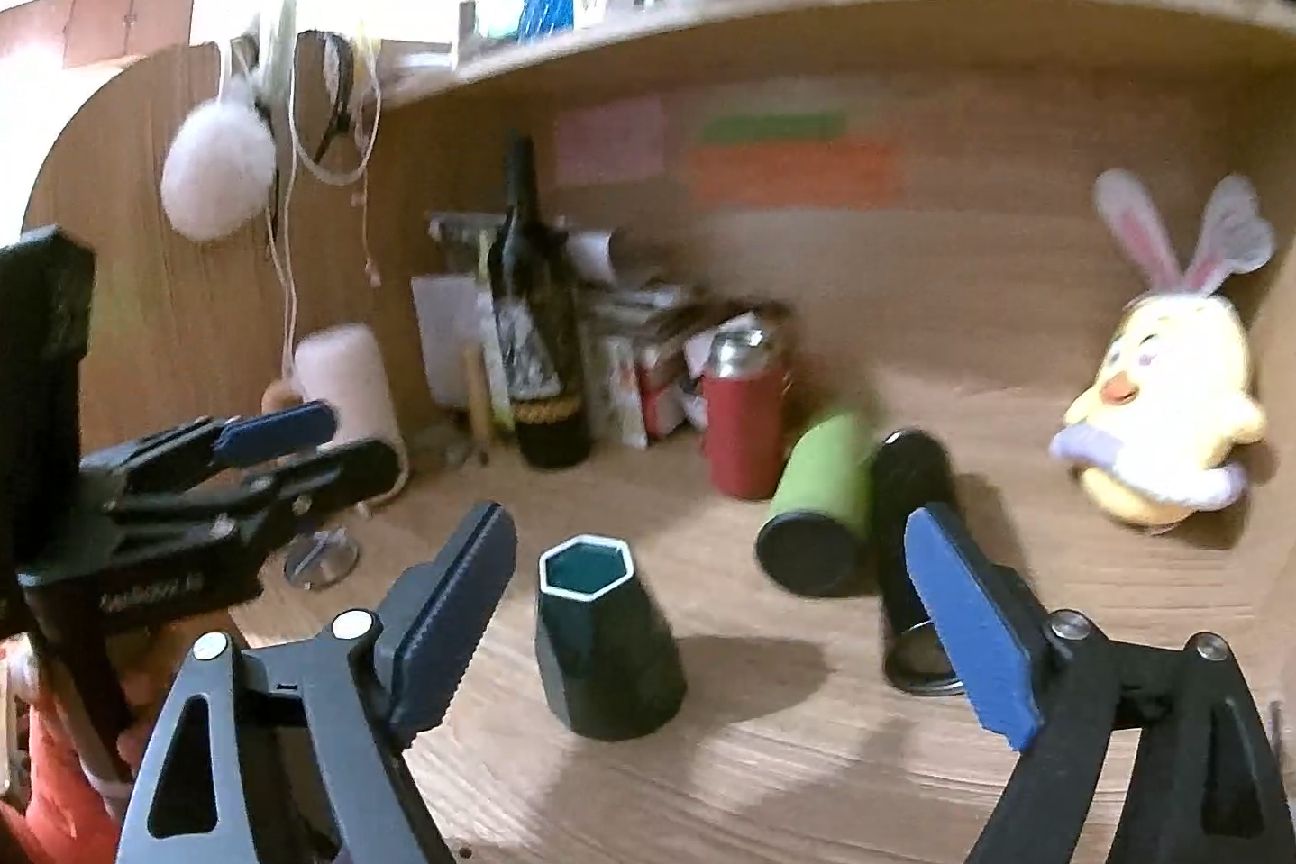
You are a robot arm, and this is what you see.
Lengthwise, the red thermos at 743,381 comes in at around 133 millimetres.
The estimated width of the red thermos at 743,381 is 57 millimetres.
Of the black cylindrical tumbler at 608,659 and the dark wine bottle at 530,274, the black cylindrical tumbler is less tall.
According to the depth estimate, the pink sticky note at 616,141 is 567 millimetres from the camera.
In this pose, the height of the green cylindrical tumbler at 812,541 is 64 millimetres.
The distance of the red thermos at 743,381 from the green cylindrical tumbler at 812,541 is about 132 millimetres.
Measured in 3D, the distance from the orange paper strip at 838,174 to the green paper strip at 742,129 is 104 millimetres.
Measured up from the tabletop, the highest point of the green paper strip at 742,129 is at 298 millimetres.
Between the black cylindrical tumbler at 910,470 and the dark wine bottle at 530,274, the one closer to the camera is the black cylindrical tumbler.
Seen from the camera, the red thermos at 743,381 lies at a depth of 397 millimetres.
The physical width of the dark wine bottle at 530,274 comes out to 70 millimetres.
